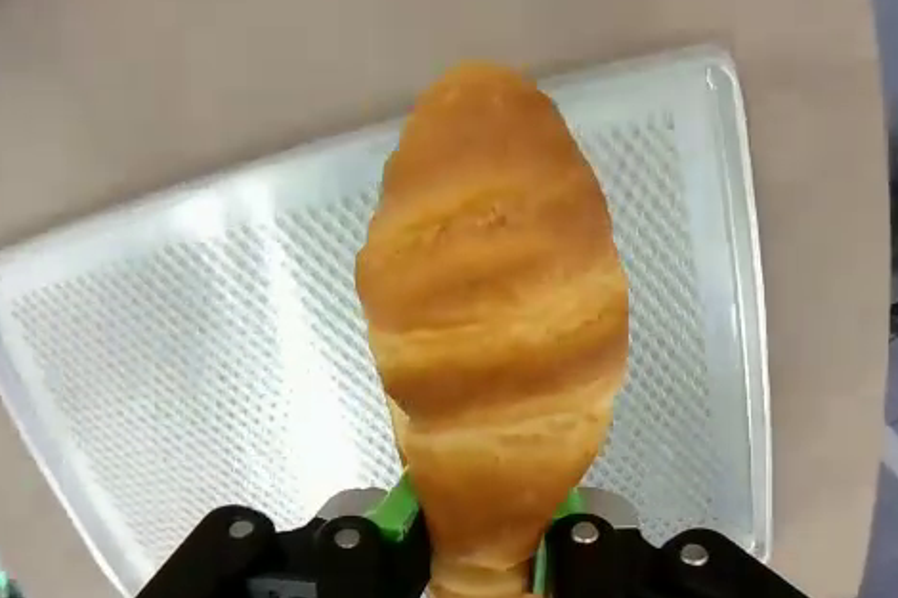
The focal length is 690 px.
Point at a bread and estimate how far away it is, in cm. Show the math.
Position in the image: (491, 337)
Endpoints: (382, 386), (627, 326)
Size in pixels = sqrt((627 - 382)^2 + (386 - 326)^2) = 252 px
Physical size ≈ 4.2 cm
Depth = focal length * physical size / size in pixels = 690 * 4.2 / 252 = 11.5 cm
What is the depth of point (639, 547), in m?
0.102
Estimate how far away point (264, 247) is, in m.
0.304
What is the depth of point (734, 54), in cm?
28.8
